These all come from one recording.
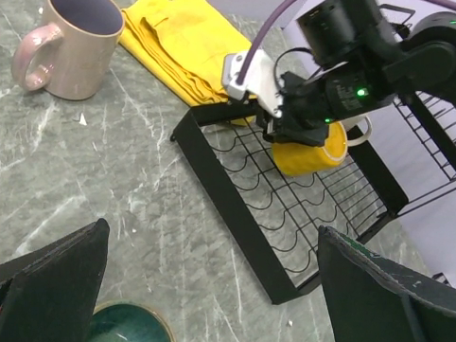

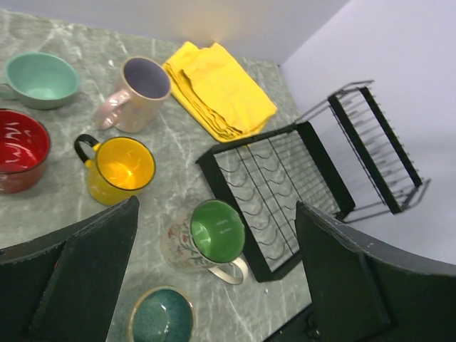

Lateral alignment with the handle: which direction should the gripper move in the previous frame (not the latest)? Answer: left
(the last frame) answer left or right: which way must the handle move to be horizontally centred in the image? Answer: right
